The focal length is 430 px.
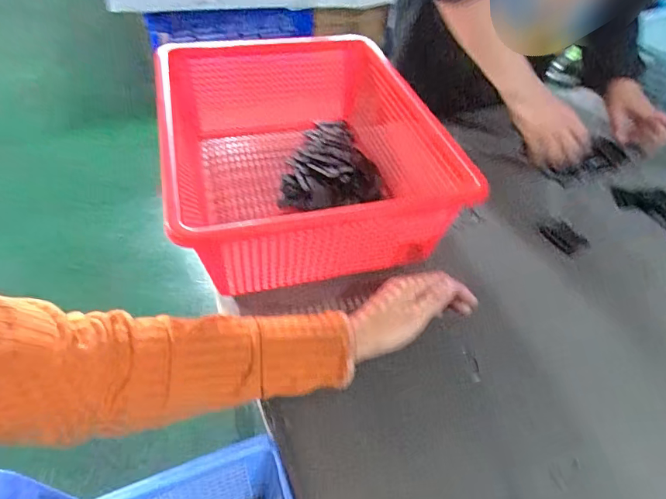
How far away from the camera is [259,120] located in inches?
27.01

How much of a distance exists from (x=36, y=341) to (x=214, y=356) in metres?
0.124

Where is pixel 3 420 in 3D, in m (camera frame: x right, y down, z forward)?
(-0.196, 0.101, 0.257)

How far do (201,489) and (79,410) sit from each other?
15.8 cm

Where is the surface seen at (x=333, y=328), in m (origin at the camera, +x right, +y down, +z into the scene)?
(0.000, 0.071, 0.384)

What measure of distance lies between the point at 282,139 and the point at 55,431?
0.509 metres

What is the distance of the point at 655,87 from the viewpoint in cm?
82.2

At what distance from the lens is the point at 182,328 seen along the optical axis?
0.348m

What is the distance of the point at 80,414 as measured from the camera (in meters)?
0.293

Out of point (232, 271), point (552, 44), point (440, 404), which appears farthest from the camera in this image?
point (552, 44)

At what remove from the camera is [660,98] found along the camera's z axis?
2.727 ft

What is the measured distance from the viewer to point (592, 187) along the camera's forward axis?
2.207 feet

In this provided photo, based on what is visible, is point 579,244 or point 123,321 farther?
point 579,244

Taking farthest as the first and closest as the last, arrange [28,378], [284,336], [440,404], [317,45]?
[317,45], [440,404], [284,336], [28,378]

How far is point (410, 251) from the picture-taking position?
0.496 metres

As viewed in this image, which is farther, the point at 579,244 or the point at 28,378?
the point at 579,244

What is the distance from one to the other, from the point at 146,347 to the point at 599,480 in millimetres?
445

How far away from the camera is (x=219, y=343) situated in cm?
35.1

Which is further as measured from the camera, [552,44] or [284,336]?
[552,44]

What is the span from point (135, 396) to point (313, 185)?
0.350 metres

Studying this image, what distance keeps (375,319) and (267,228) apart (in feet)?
0.429

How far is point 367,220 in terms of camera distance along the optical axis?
0.410m

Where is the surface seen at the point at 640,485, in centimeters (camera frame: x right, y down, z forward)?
(29.8, 22.9, 41.9)
